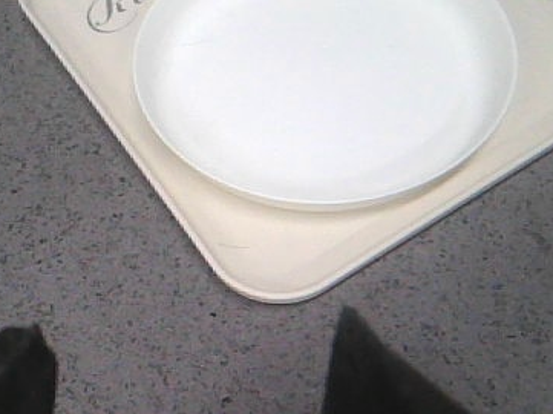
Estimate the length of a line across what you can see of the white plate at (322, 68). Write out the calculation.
Actual size ≈ 18.2 cm
Edges: (134, 68), (515, 68)
Size in pixels = 515 − 134 = 381 px
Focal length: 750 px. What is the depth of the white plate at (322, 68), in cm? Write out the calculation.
Depth = focal length × actual size / size in pixels = 750 × 18.2 / 381 = 35.8 cm
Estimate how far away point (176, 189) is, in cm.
35.2
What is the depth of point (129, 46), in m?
0.41
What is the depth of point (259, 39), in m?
0.40
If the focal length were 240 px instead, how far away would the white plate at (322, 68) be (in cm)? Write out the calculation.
Depth = focal length × actual size / size in pixels = 240 × 18.2 / 381 = 11.5 cm
